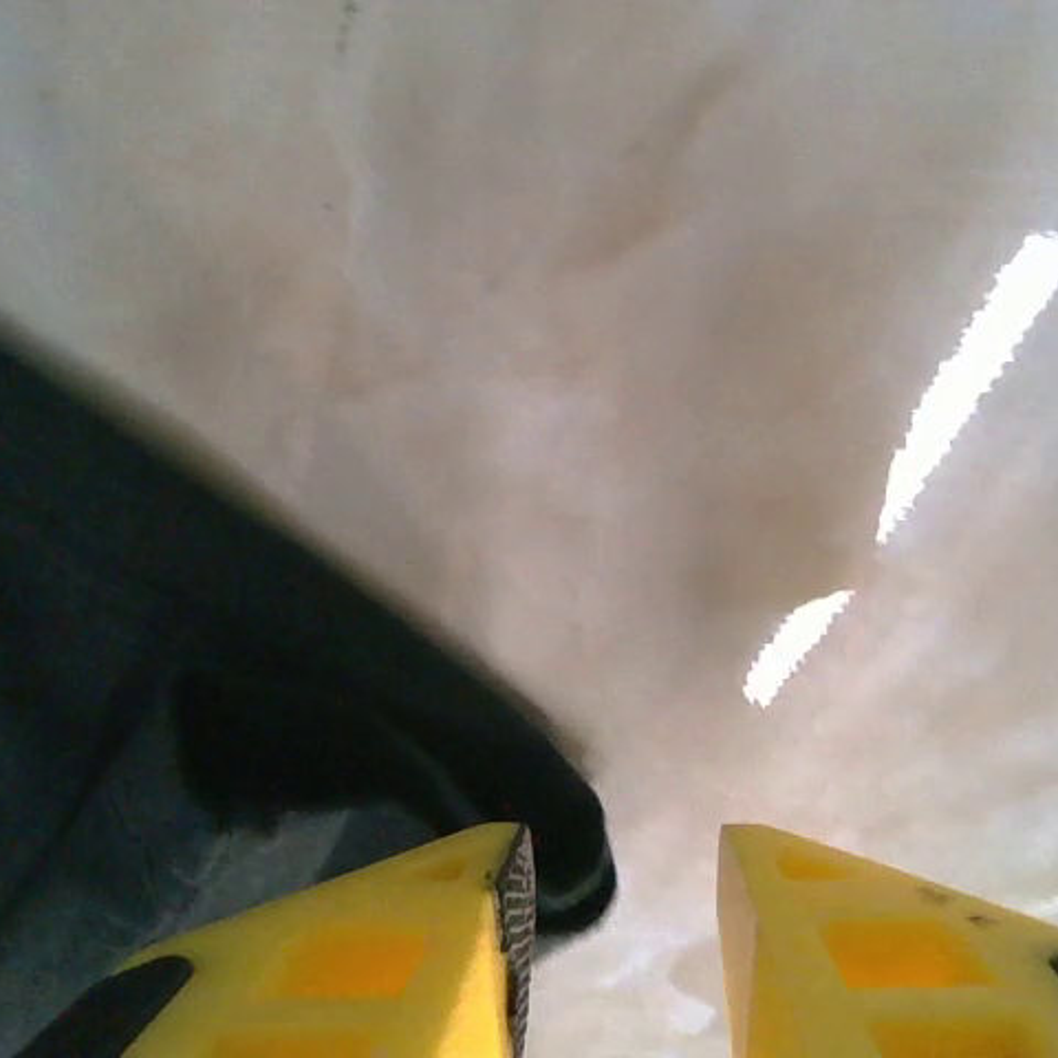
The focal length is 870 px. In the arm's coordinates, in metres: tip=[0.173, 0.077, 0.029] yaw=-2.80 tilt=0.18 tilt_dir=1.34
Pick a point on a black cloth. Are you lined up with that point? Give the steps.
Black cloth: at (173, 726)
Going straight down, the gripper lands at: (638, 713)
Gap right in the picture ~ -0.058 m
Gap up in the picture ~ 0.001 m
Picture right, in the arm's axes = (cos(yaw), sin(yaw)) = (cos(-2.80), sin(-2.80)) = (-0.942, -0.335)
Picture up, in the arm's axes = (-sin(yaw), cos(yaw)) = (0.335, -0.942)
Move = gap right * picture right + gap up * picture up = -0.058 * (-0.942, -0.335) + 0.001 * (0.335, -0.942) = (0.055, 0.018) m
Goal = tip + move = (0.173, 0.077) + (0.055, 0.018) = (0.228, 0.095) m
Length of the move = sqrt(0.055**2 + 0.018**2) = 0.058 m
Lined up (within 0.02 m)? 0.058 >= 0.02, so no
